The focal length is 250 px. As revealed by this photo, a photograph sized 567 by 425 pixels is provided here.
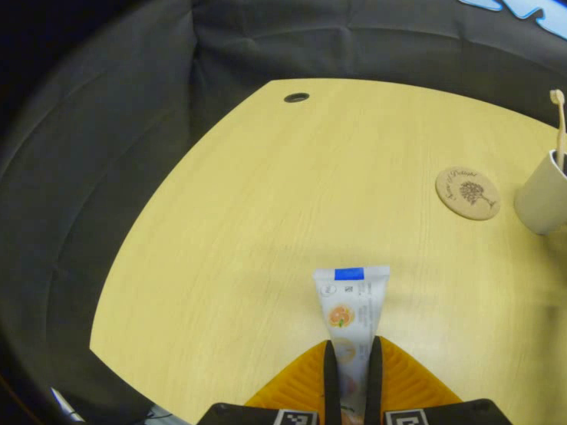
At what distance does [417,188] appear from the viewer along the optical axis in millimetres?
289

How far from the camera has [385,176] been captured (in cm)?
31.3

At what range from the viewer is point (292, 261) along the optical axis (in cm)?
26.7

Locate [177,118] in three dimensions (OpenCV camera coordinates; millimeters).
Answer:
(-461, -440, 882)

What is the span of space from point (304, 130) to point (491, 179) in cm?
33.2

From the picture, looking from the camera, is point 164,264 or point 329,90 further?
point 329,90

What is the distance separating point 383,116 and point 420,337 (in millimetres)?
430

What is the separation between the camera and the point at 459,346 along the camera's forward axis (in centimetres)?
16.0

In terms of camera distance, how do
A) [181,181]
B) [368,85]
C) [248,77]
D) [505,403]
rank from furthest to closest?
[248,77] → [368,85] → [181,181] → [505,403]

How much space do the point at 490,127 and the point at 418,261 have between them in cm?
40.8

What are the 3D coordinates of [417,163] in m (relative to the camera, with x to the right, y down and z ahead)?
(0.192, -0.090, 0.318)

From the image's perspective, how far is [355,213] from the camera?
0.286 m

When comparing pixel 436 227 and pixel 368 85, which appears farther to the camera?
pixel 368 85

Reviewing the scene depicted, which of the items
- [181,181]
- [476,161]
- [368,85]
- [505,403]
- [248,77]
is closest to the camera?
[505,403]

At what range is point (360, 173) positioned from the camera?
0.326m

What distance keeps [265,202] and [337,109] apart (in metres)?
0.290

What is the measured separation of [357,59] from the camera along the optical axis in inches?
22.49

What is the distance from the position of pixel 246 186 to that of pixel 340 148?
0.518 feet

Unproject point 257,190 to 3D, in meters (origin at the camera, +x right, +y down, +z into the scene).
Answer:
(-0.038, -0.036, 0.352)

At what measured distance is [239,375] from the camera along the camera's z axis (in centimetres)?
20.3

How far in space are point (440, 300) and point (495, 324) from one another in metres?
0.076

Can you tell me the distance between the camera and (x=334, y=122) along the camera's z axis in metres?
0.427
